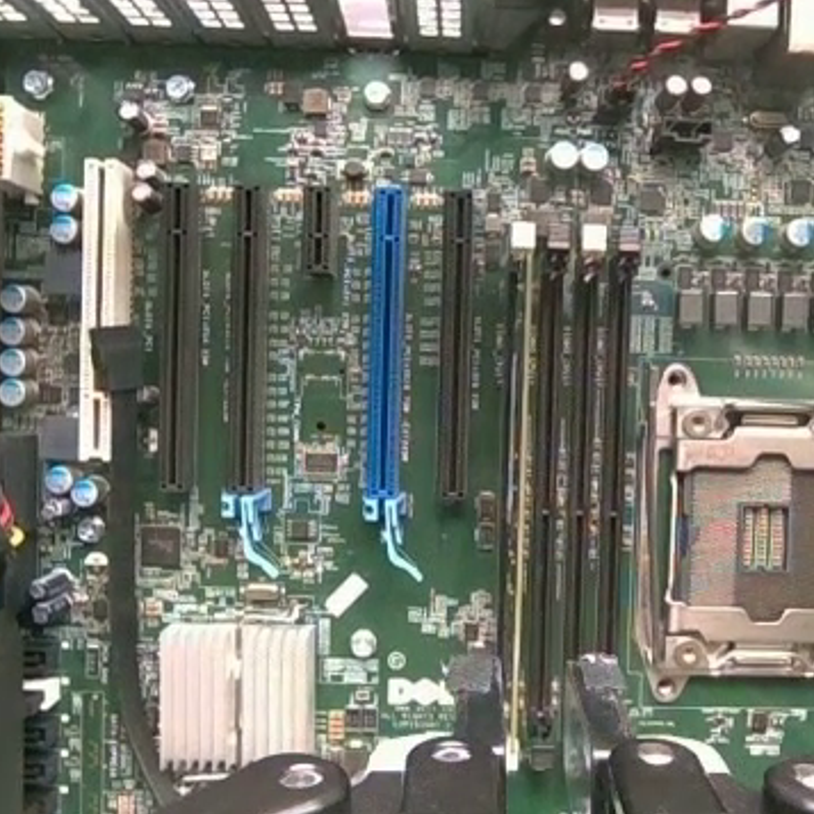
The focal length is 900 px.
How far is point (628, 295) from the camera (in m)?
0.270
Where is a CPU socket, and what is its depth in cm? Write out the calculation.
Position in the image: (760, 493)
Endpoints: (760, 675), (764, 401)
Span in pixels = √((764 − 760)² + (675 − 401)²) = 274 px
True span ≈ 8.4 cm
Distance from the camera = focal length × true span / span in pixels = 900 × 8.4 / 274 = 27.6 cm
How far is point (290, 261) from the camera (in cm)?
27.2
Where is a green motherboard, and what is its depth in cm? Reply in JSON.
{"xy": [311, 133], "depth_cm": 27.1}
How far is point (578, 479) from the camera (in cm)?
27.4
